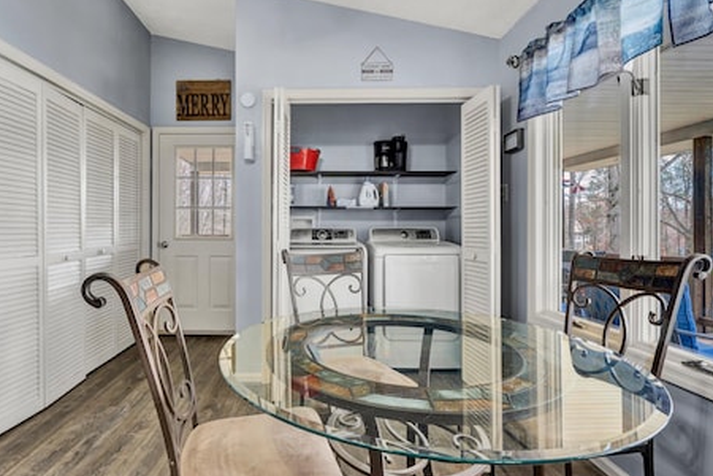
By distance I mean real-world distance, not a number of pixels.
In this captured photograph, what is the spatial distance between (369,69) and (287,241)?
137 centimetres

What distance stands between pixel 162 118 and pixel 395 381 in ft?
12.3

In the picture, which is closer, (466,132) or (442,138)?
(466,132)

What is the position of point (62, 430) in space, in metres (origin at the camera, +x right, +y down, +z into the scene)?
(-1.59, 1.04, 2.25)

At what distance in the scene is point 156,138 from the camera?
4.04 m

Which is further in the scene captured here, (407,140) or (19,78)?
(407,140)

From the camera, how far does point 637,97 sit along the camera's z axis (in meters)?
2.10

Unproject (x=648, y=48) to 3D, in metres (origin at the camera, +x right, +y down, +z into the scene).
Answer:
(1.03, -0.68, 1.75)

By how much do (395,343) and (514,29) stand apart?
2371 millimetres

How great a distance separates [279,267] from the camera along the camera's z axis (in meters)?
2.88

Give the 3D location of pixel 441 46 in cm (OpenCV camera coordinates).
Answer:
(58, -136, 329)

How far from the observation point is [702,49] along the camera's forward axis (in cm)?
188

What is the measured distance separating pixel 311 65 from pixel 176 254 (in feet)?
7.37

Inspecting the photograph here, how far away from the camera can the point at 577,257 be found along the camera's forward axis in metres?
1.95

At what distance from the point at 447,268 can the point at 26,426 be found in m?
2.92

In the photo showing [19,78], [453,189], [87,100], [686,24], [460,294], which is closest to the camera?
[686,24]

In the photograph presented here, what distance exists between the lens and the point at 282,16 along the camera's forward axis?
3.15 metres

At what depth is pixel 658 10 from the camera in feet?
5.67

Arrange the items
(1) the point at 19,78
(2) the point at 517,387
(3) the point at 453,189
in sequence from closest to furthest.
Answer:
1. (2) the point at 517,387
2. (1) the point at 19,78
3. (3) the point at 453,189

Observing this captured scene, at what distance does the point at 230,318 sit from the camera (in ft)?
14.1

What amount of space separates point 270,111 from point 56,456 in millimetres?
2356

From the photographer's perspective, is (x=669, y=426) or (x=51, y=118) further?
(x=51, y=118)

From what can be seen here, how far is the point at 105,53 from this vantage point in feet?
10.2
